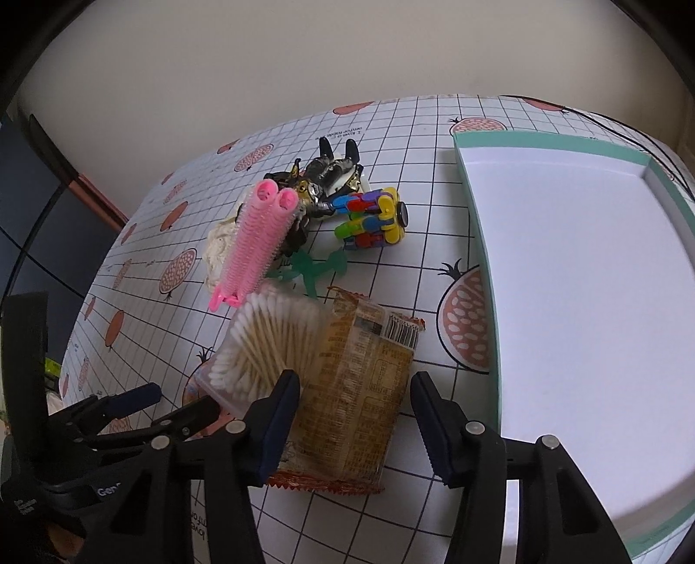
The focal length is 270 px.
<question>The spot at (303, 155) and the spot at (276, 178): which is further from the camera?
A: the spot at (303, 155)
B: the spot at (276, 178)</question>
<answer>A</answer>
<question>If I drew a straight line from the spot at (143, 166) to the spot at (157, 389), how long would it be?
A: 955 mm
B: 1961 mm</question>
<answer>A</answer>
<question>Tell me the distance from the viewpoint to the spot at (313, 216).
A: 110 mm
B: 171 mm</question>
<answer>B</answer>
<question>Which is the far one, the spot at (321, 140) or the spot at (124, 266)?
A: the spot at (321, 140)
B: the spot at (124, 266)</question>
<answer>B</answer>
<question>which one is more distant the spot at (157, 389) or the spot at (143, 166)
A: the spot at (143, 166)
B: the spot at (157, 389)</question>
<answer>A</answer>
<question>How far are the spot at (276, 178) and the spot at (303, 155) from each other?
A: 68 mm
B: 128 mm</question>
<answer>B</answer>
